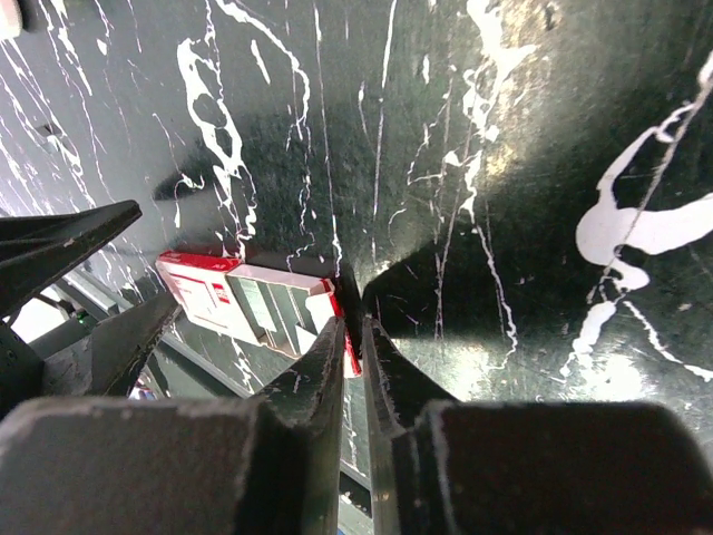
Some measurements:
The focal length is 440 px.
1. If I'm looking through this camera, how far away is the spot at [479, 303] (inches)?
4.5
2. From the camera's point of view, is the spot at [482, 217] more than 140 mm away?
No
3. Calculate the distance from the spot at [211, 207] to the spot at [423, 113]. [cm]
11.3
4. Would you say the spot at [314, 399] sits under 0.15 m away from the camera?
Yes
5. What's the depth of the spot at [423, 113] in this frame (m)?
0.096
